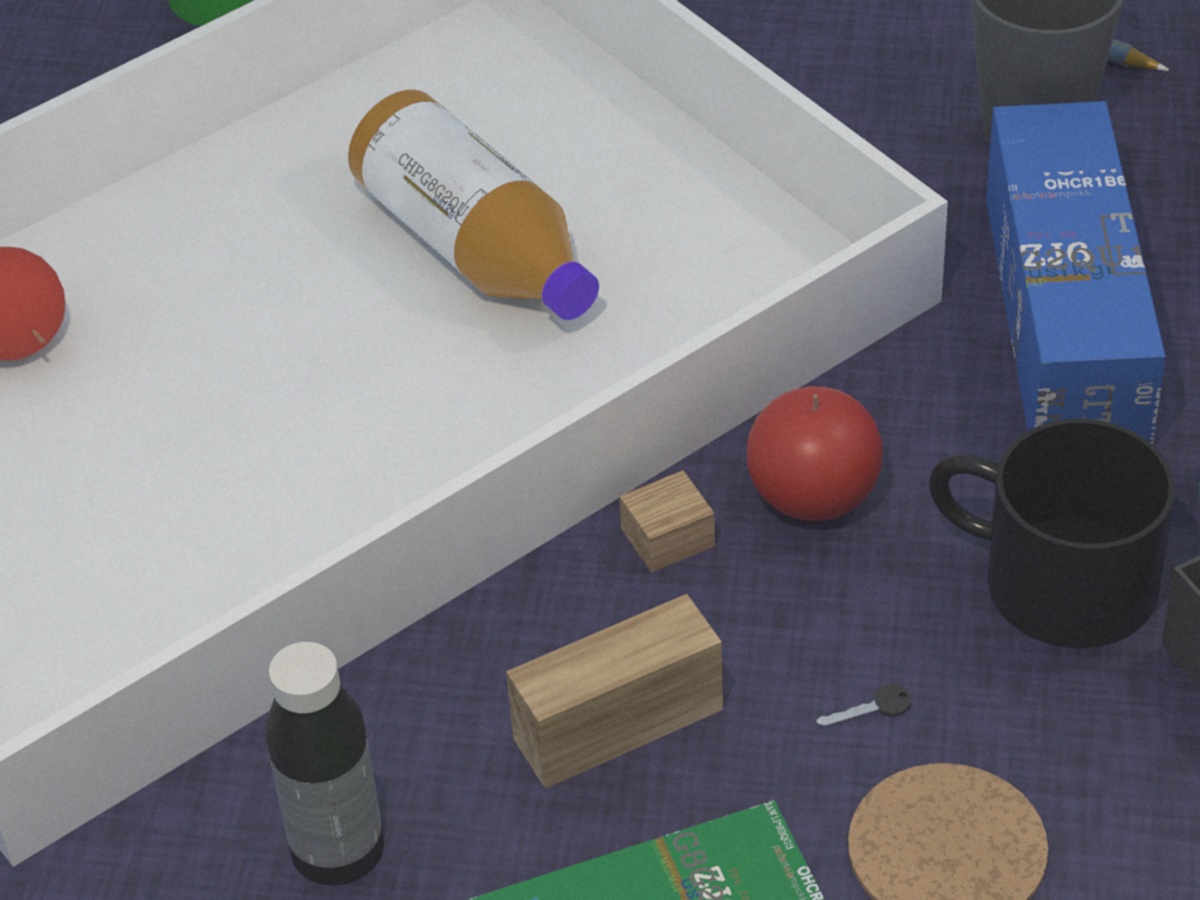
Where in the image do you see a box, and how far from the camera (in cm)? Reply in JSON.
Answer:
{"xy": [1072, 268], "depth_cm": 148.5}

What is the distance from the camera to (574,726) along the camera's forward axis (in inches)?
52.48

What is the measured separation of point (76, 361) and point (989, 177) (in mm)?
530

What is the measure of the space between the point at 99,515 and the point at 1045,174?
54.6cm

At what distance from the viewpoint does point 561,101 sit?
170.5 cm

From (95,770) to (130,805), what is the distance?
1.33 inches

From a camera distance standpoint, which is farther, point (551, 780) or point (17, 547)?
point (17, 547)

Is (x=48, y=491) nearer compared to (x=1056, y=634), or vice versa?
(x=1056, y=634)

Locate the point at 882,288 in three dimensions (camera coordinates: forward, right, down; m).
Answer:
(1.529, 0.154, -0.088)

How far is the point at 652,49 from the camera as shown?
66.41 inches

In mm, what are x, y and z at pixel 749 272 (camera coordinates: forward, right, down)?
(1594, 85, -101)

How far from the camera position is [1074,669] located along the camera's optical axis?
54.77 inches

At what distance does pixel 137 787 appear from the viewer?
1.364m

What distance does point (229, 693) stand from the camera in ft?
4.485

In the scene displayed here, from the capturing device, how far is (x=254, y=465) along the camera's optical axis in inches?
59.34

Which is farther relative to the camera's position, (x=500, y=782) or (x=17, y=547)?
(x=17, y=547)

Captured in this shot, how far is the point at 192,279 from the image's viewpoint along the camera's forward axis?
5.283ft

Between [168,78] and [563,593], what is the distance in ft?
1.415

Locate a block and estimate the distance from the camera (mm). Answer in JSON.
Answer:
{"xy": [667, 521], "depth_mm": 1436}
